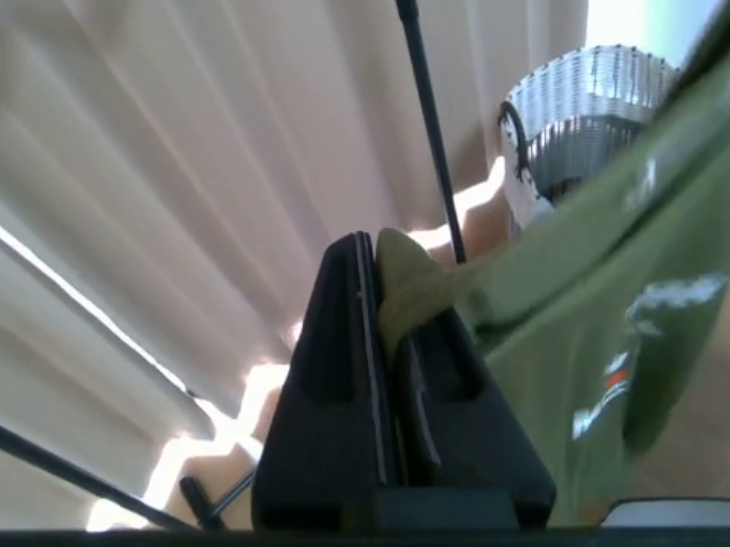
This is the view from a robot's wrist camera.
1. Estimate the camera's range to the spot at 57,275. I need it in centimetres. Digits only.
77.5
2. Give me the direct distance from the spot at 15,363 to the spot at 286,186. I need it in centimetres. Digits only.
59.0
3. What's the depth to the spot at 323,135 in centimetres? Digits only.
100.5
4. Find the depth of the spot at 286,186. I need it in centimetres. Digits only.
100.6
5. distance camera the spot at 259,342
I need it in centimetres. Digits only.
117.1
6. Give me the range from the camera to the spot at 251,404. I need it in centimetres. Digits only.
123.5
